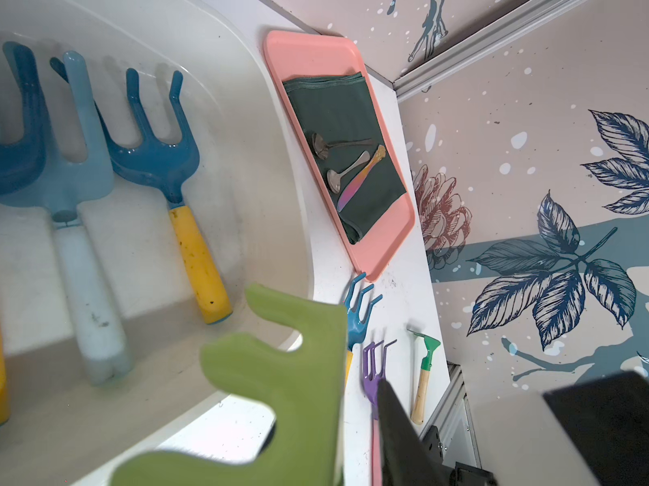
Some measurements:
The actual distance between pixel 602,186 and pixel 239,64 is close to 26.5 inches.
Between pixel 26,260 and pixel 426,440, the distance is 24.5 inches.
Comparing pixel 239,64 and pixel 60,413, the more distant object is pixel 239,64.
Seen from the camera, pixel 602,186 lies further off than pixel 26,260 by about 12.0 inches.
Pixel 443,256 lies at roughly 28.6 inches from the camera.
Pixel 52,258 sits 7.8 inches from the camera.
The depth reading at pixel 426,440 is 20.7 inches.
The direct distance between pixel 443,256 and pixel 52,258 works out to 28.9 inches.
